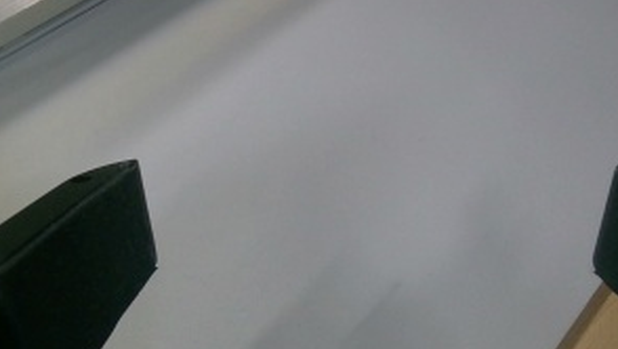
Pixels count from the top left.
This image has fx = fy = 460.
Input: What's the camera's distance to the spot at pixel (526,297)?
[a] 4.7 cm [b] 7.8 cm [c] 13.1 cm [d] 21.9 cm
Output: [c] 13.1 cm
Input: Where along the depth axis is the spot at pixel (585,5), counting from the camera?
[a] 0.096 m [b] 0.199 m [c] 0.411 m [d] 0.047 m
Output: [b] 0.199 m
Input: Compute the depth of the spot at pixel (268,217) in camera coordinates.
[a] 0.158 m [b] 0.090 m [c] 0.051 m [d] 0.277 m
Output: [a] 0.158 m
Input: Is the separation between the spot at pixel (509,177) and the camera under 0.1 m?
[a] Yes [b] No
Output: [b] No
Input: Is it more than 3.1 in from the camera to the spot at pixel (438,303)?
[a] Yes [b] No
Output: [a] Yes
